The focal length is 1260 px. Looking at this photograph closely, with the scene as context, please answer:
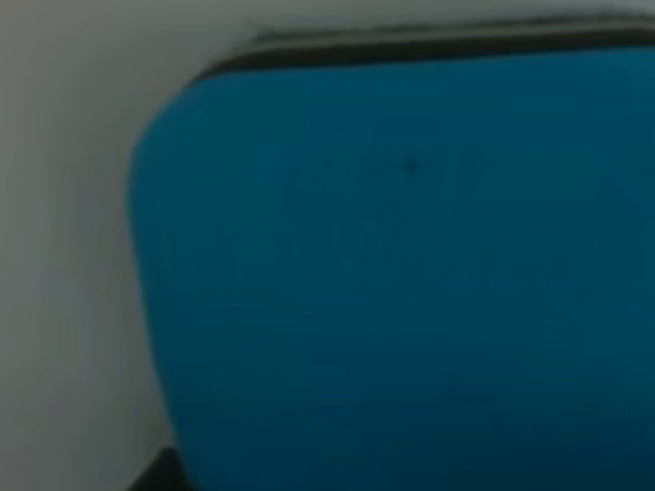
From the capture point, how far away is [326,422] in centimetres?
11.8

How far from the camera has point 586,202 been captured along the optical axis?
0.356ft

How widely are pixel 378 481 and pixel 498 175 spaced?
0.032 metres

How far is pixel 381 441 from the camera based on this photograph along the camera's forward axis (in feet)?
0.387

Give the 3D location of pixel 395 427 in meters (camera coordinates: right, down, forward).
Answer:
(0.006, 0.017, 0.117)

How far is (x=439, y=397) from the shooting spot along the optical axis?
116 millimetres

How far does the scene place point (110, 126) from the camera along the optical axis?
0.128 m

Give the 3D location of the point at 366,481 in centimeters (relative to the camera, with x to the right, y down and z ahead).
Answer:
(0.4, 2.2, 11.9)

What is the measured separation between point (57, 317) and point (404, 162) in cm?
4.5

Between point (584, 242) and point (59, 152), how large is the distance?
0.054m

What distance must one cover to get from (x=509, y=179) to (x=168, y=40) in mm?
38

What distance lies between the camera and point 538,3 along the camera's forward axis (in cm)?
11.9

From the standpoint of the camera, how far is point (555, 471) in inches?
4.61

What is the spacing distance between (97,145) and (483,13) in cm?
4.1

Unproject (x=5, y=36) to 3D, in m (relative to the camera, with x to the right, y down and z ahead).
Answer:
(-0.031, -0.020, 0.127)

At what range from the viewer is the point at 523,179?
10.8cm

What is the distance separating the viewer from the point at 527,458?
117 millimetres
